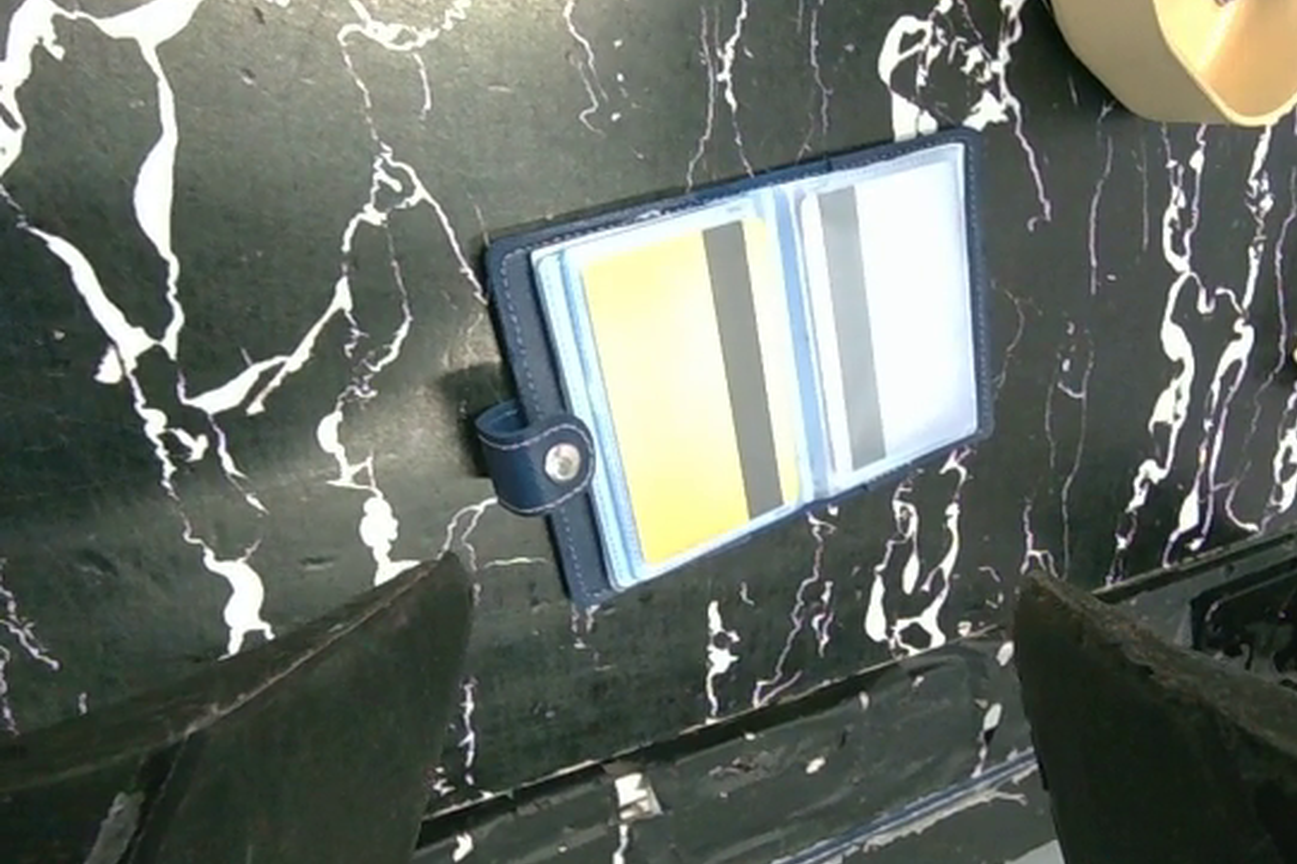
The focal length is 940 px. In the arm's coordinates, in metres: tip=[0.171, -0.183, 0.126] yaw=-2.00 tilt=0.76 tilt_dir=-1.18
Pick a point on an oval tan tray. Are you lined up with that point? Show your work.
Oval tan tray: pixel (1145, 63)
Spot straight below the gripper: (548, 443)
Error right in the image: about 0.188 m
Error up in the image: about 0.086 m
Image right, in the arm's axes = (cos(yaw), sin(yaw)) = (cos(-2.00), sin(-2.00)) = (-0.416, -0.909)
Image up, in the arm's axes = (-sin(yaw), cos(yaw)) = (0.909, -0.416)
Move = error right * image right + error up * image up = 0.188 * (-0.416, -0.909) + 0.086 * (0.909, -0.416) = (0.000, -0.207) m
New position = tip + move = (0.171, -0.183) + (0.000, -0.207) = (0.171, -0.390) m
Length of the move = sqrt(0.000^2 + (-0.207)^2) = 0.207 m
Lined up (within 0.02 m)? 0.207 >= 0.02, so no
